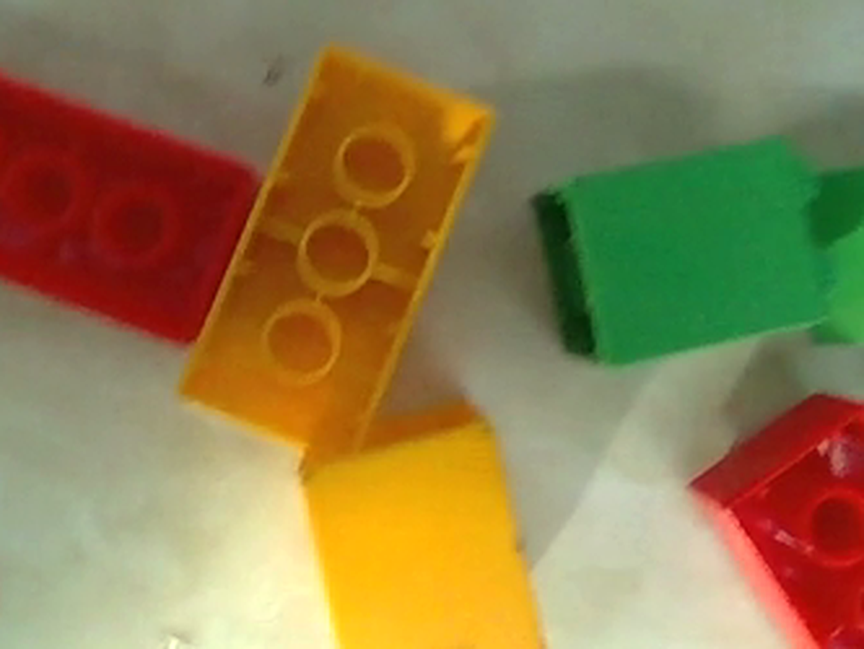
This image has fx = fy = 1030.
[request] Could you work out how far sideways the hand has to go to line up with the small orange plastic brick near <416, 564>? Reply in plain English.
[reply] Around 0.4 centimetres to the left.
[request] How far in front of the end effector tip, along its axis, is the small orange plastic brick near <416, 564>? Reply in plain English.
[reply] Still 4.8 centimetres.
